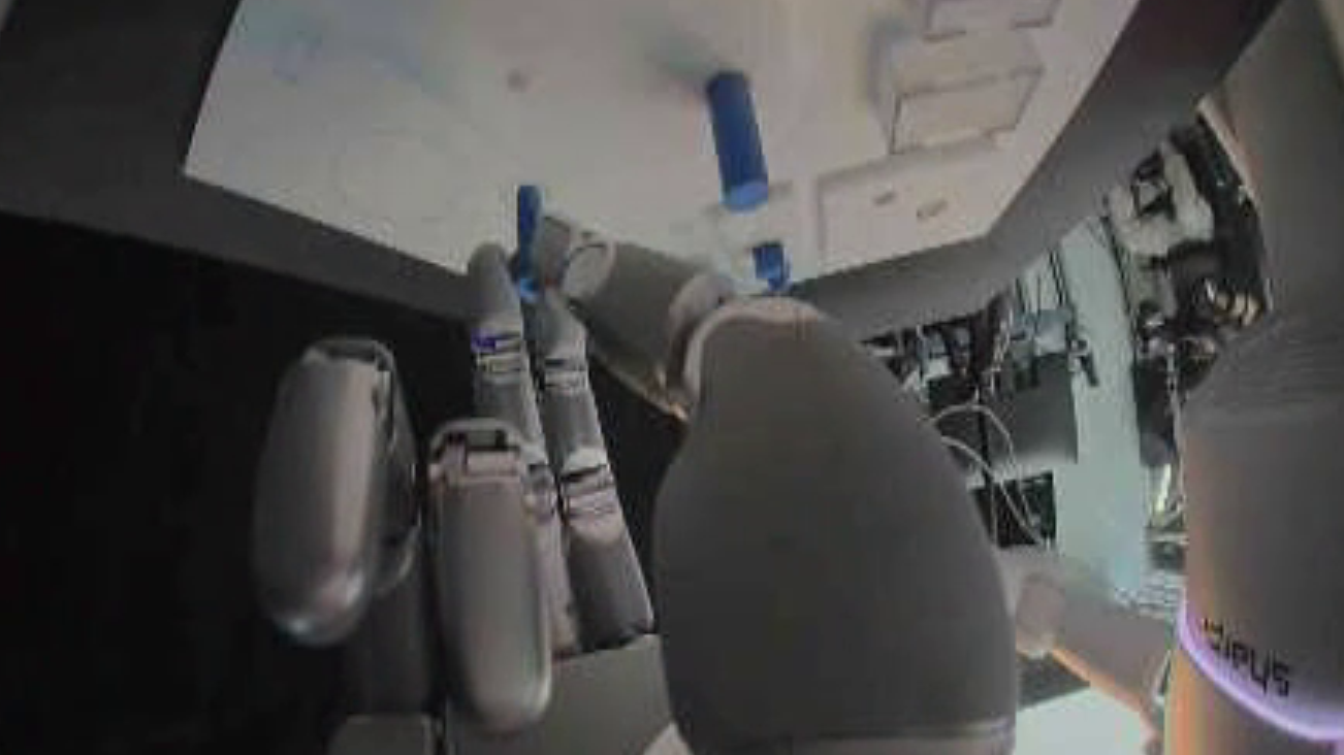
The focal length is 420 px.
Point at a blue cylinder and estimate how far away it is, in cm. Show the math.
Pixel: (732, 116)
Endpoints: (727, 72), (748, 209)
Size in pixels = √((748 − 727)² + (209 − 72)²) = 139 px
Actual size ≈ 4.5 cm
Depth = focal length × actual size / size in pixels = 420 × 4.5 / 139 = 13.6 cm
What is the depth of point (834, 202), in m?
0.230
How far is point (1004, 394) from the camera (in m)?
1.239
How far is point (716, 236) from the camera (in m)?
0.263
